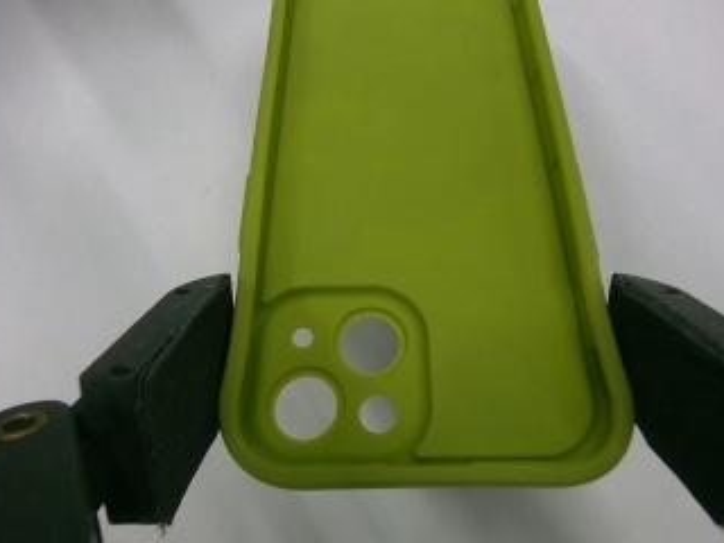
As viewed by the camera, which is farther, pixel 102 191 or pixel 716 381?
pixel 102 191

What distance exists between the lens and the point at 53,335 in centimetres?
15.8

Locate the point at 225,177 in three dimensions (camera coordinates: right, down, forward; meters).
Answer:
(-0.049, -0.034, 0.177)

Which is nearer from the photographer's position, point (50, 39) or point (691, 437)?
point (691, 437)

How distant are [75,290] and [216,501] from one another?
8.3cm

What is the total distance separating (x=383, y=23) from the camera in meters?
0.14

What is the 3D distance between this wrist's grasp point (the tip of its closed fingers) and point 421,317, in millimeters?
21

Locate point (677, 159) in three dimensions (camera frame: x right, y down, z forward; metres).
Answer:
(0.115, -0.041, 0.174)

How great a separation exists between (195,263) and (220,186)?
3.0cm

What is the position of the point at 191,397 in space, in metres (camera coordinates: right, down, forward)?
(-0.026, 0.019, 0.075)

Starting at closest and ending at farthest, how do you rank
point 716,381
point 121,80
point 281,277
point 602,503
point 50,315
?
point 716,381 → point 281,277 → point 602,503 → point 50,315 → point 121,80

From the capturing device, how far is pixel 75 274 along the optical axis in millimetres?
166

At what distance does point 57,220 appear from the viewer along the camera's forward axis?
6.83 inches

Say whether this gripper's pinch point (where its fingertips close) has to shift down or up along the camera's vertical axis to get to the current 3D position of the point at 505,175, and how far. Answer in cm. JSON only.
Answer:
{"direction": "up", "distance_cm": 2.7}

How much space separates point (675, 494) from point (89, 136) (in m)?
0.23

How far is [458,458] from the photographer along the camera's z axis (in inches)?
3.19

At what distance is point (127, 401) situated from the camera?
0.201 feet

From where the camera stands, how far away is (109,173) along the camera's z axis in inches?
7.08

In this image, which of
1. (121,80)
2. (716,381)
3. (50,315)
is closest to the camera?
(716,381)

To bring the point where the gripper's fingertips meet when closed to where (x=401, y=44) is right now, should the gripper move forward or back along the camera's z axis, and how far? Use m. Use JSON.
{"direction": "forward", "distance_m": 0.021}

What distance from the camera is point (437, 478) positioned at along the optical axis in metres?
0.08

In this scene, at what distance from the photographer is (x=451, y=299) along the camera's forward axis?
0.09 meters

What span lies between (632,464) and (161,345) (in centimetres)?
13.3

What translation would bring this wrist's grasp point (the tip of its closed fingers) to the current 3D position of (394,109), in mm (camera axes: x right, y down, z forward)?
(-4, -45, 5)

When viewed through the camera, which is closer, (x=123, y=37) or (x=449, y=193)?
(x=449, y=193)

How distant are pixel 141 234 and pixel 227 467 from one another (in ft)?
0.27

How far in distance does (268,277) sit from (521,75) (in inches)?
3.33
